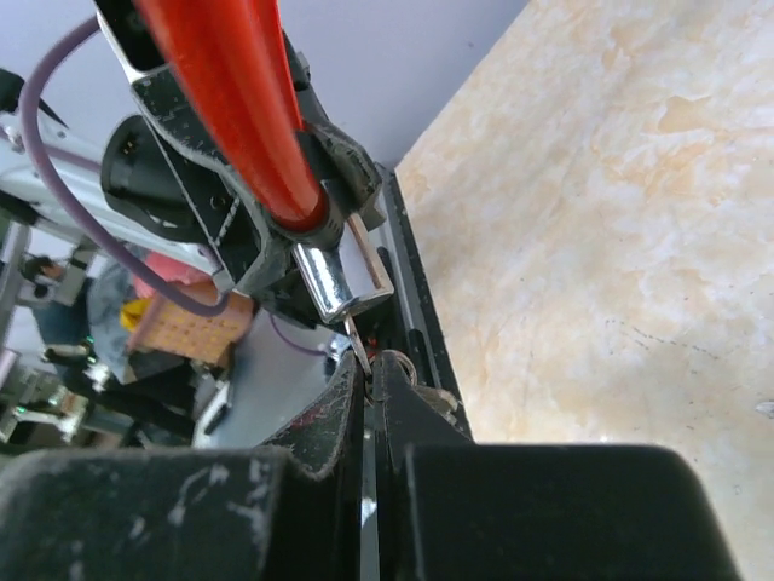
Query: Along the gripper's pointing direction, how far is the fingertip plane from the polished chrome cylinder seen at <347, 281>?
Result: 0.6 in
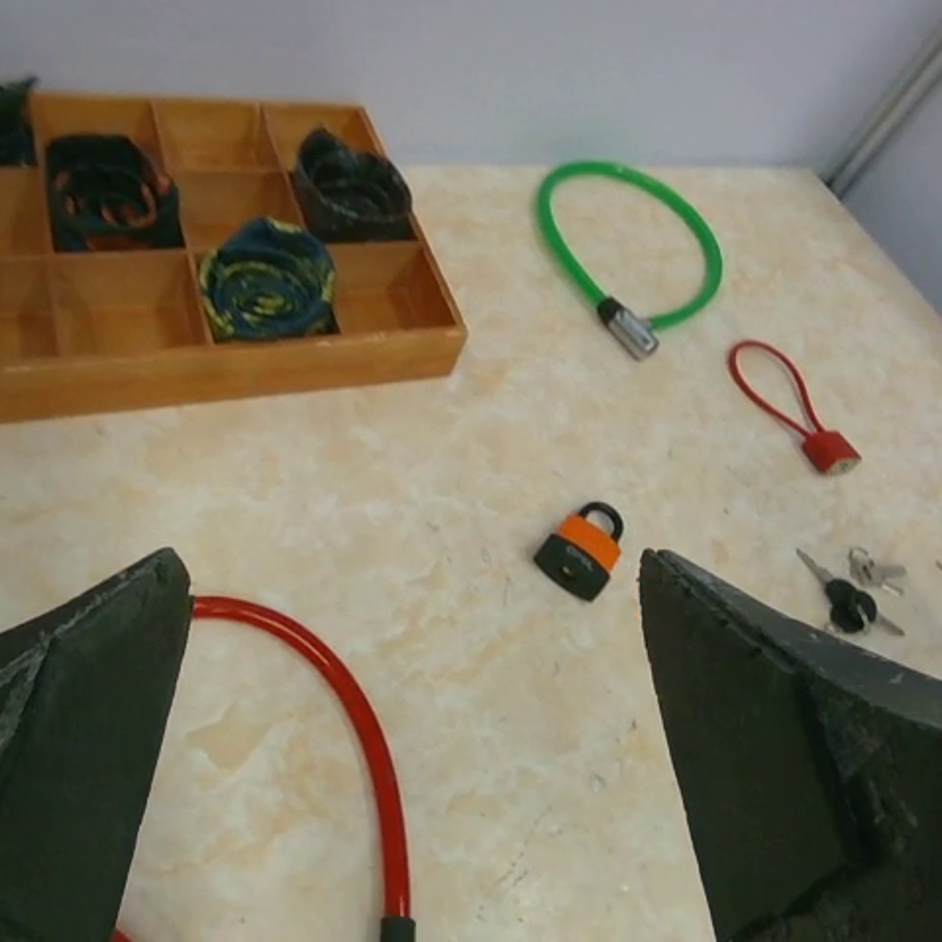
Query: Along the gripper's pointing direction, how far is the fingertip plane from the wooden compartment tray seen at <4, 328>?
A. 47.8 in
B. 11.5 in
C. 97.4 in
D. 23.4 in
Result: B.
